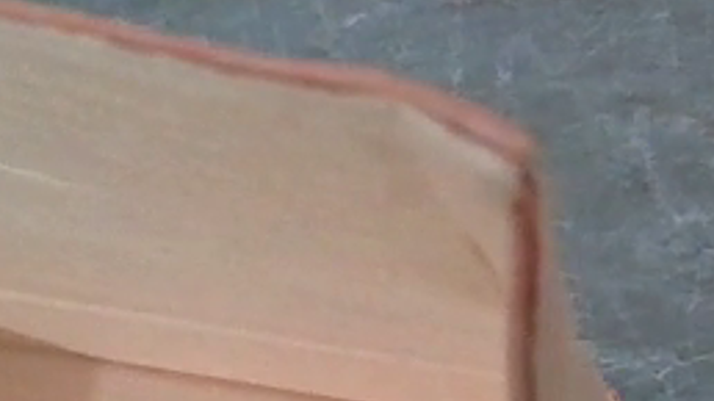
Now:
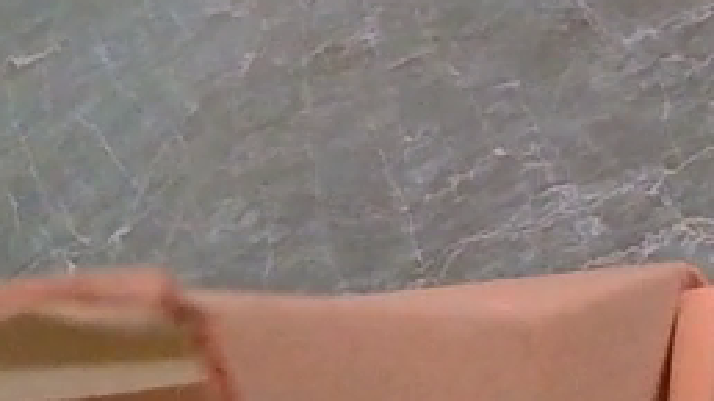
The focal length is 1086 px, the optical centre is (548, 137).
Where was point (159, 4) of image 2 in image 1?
[266, 16]
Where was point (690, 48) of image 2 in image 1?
out of view
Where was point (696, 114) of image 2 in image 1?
out of view
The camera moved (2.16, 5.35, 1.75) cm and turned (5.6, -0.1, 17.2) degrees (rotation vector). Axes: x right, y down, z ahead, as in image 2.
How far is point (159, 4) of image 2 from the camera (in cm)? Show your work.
In image 1: (266, 16)
Lens distortion: small
Corrected for the turn = (266, 16) rotated by (-5.6, 0.1, -17.2) degrees = (261, 209)
Shift in y = 209 - 4 = 205 px
Pixels from centre = 209 - 137 = 72 px
Depth = (focal length * move down - pixels from centre * move ahead) / shift = (1086 * 5.35 - 72 * 1.75) / 205 = (5810.1 - 126) / 205 = 5684.1 / 205 = 27.7 cm
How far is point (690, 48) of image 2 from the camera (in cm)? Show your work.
In image 1: out of view, so can't triangulate
Estimated depth: about 22.5 cm
